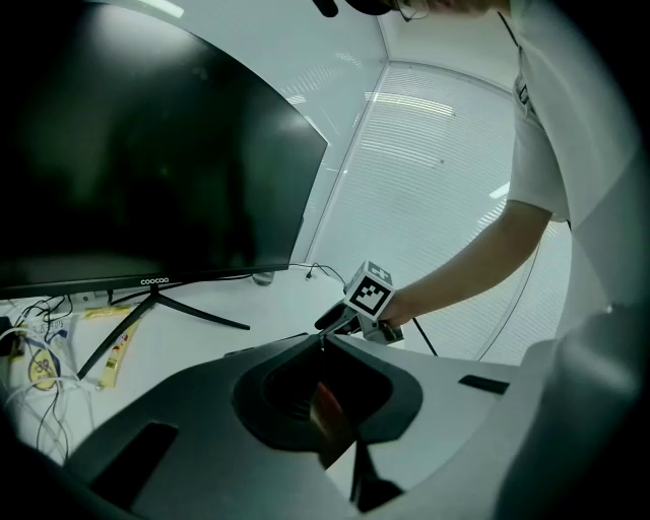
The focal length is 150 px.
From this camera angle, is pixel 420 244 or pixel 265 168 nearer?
pixel 265 168

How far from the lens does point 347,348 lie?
0.080 meters

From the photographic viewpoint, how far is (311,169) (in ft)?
1.088

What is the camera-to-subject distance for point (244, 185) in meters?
0.223

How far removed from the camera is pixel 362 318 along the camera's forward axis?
0.256 meters

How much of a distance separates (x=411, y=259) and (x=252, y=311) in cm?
66.7

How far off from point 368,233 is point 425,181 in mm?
369

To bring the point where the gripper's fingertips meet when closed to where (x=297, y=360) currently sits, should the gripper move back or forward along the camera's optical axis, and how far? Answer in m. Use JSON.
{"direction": "back", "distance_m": 0.037}

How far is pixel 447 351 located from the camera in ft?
1.895

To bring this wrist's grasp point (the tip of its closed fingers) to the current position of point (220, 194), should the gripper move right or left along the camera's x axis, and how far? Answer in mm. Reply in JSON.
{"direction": "left", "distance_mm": 164}

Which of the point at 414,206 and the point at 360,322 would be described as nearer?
the point at 360,322

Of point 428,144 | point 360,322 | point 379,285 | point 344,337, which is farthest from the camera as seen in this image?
point 428,144

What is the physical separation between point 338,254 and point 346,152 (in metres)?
0.559

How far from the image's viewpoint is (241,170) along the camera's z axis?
0.206m

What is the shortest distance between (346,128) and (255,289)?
84.0 cm

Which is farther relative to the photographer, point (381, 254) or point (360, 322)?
point (381, 254)

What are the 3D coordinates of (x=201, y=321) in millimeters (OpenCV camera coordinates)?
(-246, 123, 251)

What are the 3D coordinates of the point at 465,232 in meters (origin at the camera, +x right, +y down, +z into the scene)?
(0.624, -0.127, 0.524)

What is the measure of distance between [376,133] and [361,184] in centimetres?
31.1

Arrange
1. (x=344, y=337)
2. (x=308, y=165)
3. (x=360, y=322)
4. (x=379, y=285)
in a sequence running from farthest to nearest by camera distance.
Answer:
(x=308, y=165), (x=360, y=322), (x=379, y=285), (x=344, y=337)

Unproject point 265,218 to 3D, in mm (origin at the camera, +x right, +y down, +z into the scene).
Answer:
(-115, -85, 291)

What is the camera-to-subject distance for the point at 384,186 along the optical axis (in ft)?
2.216

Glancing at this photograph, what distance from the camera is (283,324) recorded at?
35.7 cm

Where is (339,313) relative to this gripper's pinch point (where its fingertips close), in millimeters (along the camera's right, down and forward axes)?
(28, 61, 212)

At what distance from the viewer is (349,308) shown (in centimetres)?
28.7

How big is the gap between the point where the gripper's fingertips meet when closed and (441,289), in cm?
22.6

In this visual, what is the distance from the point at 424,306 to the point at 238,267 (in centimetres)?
36.1
